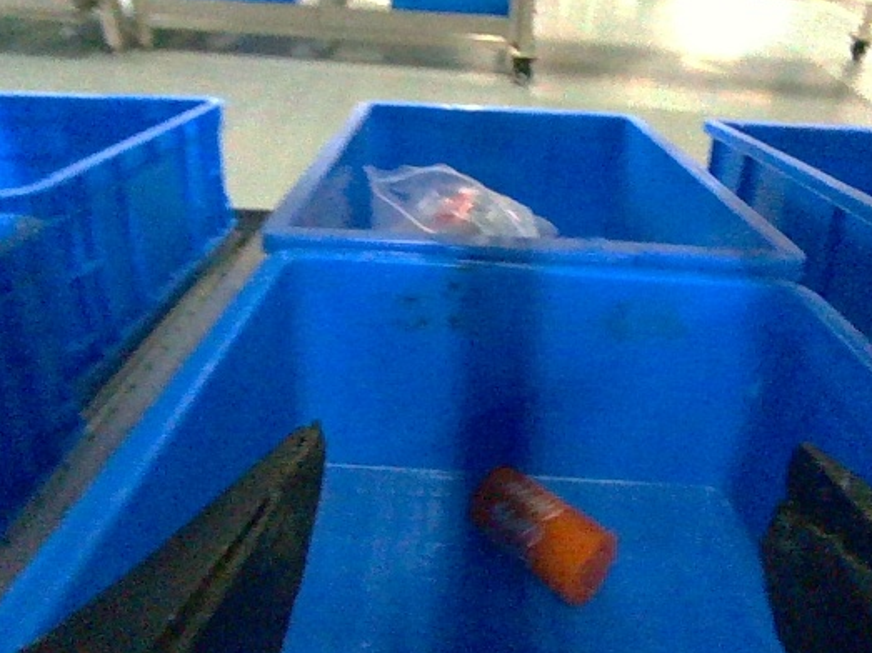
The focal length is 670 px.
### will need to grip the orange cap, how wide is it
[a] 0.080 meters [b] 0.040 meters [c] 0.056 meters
b

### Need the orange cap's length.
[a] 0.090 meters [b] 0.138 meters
a

